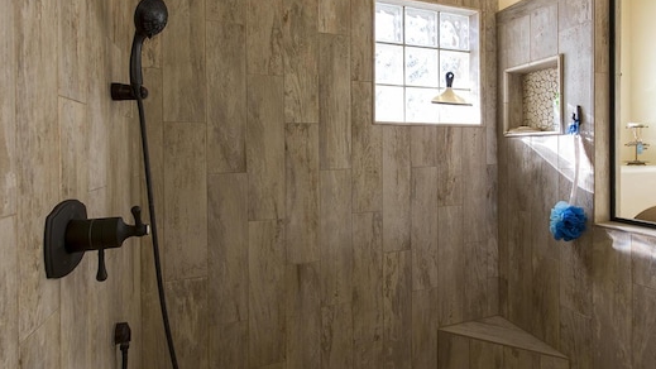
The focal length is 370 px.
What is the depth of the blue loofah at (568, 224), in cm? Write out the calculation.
Endpoints: (566, 201), (566, 241)
True span ≈ 20.9 cm
Span in pixels = 241 - 201 = 40 px
Distance = focal length × true span / span in pixels = 370 × 20.9 / 40 = 193.3 cm
